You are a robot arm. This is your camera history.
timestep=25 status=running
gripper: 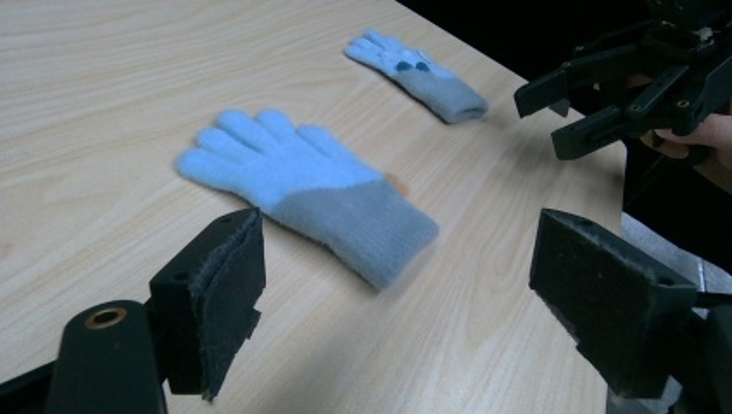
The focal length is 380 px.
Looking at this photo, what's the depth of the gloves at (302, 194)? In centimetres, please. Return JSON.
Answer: {"answer_cm": 18.4}
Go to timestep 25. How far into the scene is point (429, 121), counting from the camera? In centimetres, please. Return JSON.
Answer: {"answer_cm": 29.7}
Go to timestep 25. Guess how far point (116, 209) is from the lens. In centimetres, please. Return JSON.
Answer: {"answer_cm": 16.2}
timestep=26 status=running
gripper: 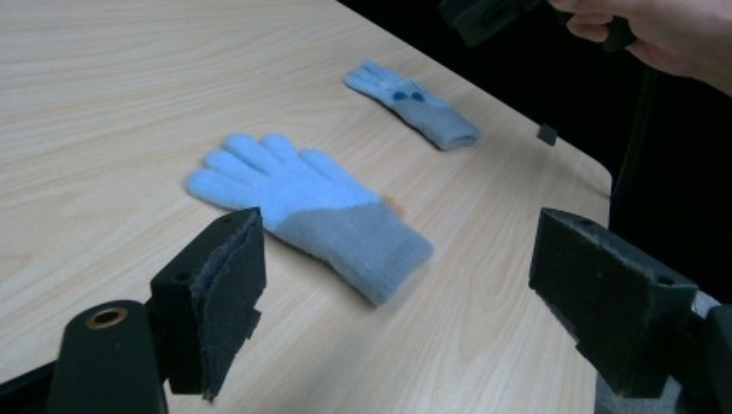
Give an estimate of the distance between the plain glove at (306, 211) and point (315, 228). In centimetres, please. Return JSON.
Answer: {"answer_cm": 1.5}
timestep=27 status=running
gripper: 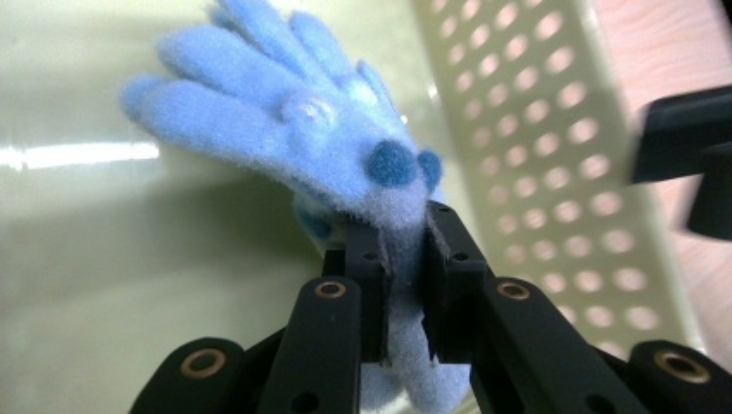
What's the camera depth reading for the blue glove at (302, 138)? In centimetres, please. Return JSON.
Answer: {"answer_cm": 8.6}
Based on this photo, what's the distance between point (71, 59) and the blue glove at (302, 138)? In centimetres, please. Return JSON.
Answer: {"answer_cm": 10.8}
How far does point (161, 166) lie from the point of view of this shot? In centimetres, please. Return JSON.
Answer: {"answer_cm": 13.9}
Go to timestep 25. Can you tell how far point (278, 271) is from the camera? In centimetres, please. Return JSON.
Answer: {"answer_cm": 16.8}
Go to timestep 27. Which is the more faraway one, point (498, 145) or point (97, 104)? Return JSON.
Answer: {"answer": "point (498, 145)"}
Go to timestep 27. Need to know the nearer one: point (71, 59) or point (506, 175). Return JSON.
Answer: {"answer": "point (71, 59)"}
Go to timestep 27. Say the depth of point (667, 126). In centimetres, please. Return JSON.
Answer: {"answer_cm": 10.8}
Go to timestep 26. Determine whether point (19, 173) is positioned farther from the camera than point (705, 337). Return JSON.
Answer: {"answer": true}
